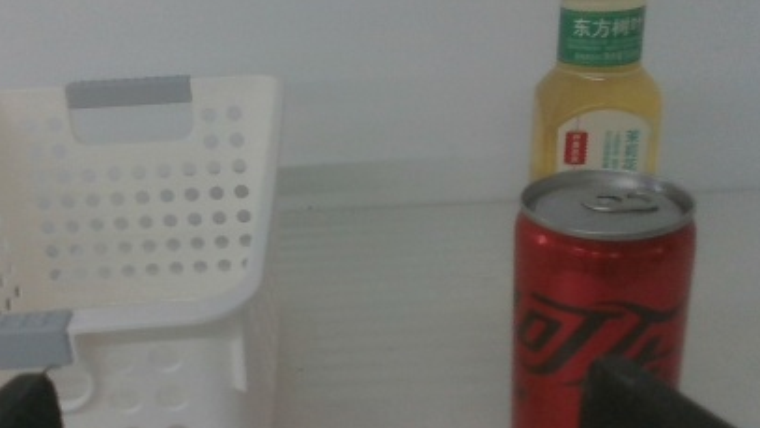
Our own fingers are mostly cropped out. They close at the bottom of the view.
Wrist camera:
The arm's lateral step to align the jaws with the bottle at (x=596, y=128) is one hundred forty-seven millimetres to the right.
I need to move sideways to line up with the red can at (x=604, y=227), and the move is ninety-two millimetres to the right.
